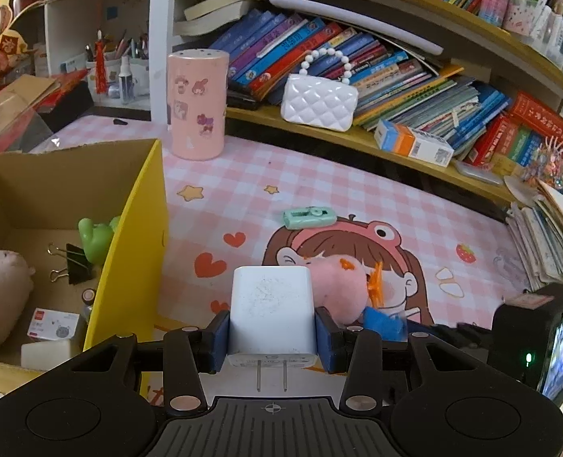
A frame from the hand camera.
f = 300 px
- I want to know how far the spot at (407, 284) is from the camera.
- Around 324 millimeters.
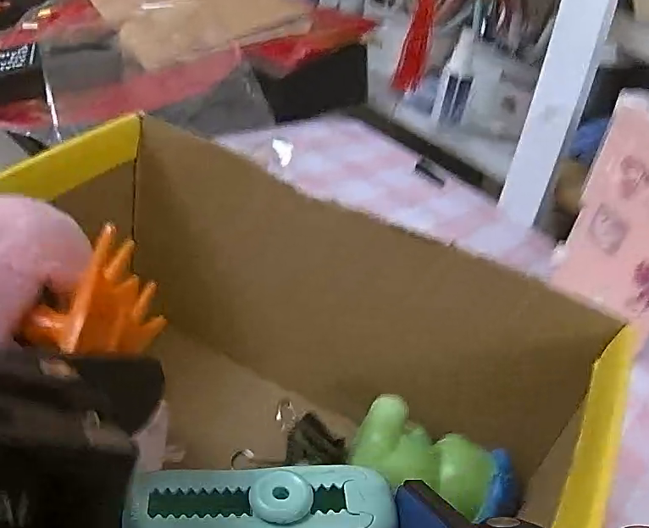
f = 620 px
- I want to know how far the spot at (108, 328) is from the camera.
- Around 132 millimeters.
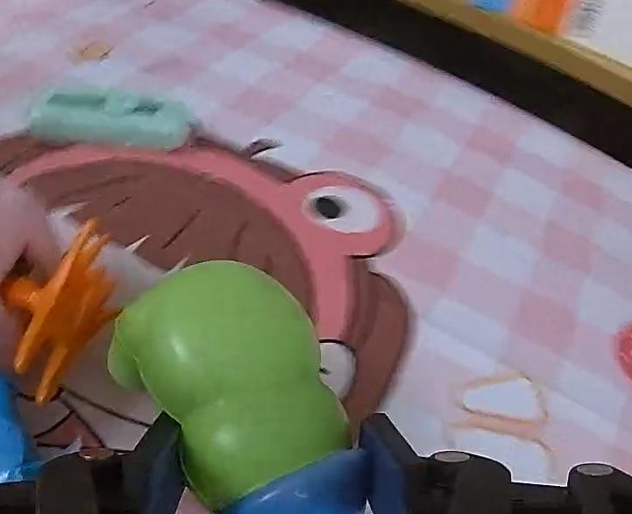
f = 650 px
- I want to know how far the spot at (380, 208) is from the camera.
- Around 266 millimeters.
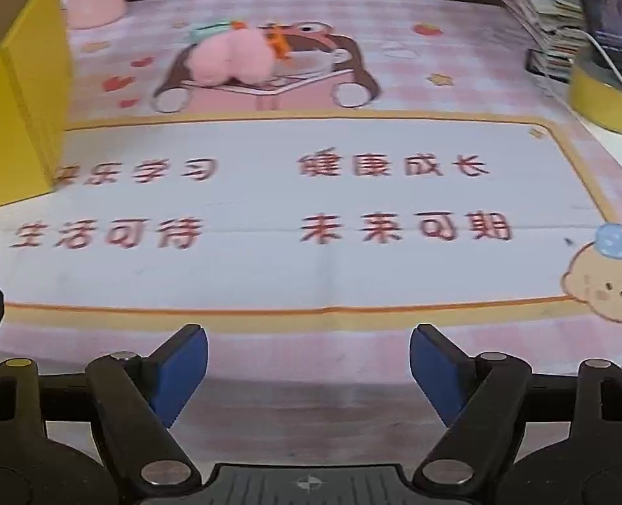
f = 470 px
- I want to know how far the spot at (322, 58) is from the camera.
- Around 455 millimeters.
